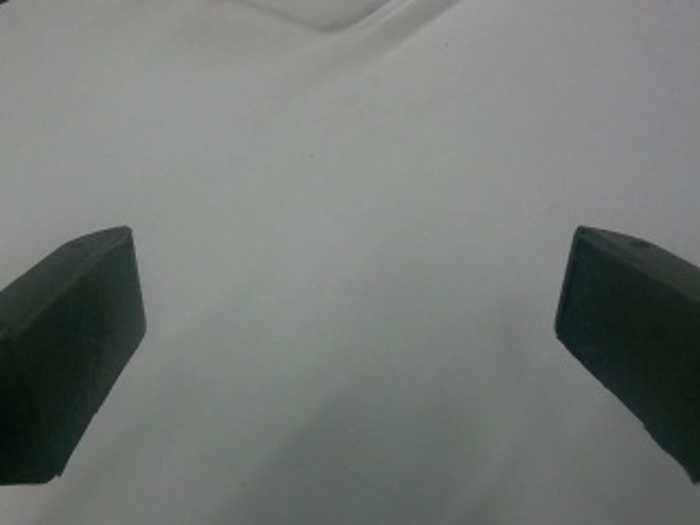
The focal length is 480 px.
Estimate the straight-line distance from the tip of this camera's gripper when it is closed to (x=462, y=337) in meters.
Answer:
0.045

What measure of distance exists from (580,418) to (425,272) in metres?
0.059

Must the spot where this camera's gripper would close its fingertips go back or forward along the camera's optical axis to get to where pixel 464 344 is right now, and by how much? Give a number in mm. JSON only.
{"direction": "forward", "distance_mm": 26}

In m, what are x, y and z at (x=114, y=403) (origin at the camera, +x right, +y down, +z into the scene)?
(-0.071, 0.043, 0.138)

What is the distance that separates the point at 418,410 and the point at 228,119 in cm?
16.0

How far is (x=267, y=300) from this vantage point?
0.507 feet

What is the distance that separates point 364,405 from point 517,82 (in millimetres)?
158

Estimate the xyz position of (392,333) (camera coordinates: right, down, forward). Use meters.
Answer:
(0.012, 0.021, 0.143)

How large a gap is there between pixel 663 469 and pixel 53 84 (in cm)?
32.4

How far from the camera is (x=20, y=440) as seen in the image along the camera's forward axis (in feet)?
0.218

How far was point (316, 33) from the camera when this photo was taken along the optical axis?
0.257 m

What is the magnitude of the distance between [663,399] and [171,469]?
11.3 centimetres

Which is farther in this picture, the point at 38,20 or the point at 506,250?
the point at 38,20

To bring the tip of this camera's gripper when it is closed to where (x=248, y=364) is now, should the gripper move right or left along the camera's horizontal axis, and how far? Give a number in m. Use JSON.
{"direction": "left", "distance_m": 0.033}

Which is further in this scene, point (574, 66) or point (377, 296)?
point (574, 66)

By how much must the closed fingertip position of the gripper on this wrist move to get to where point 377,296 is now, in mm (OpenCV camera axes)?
(6, 9, 39)

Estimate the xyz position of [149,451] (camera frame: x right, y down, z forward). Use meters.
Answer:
(-0.056, 0.053, 0.128)

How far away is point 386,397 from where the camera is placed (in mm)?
131

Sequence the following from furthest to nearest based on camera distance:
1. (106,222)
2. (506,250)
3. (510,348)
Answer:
(106,222), (506,250), (510,348)

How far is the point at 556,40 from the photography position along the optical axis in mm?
226

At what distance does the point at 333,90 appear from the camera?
22.3 centimetres

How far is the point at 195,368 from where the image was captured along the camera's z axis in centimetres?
14.2

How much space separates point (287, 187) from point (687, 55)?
0.578ft

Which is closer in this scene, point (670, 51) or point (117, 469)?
point (117, 469)

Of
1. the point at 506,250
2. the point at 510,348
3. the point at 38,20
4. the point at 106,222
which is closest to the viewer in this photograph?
the point at 510,348

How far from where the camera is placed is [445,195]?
17.4 cm

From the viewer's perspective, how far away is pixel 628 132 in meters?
0.184
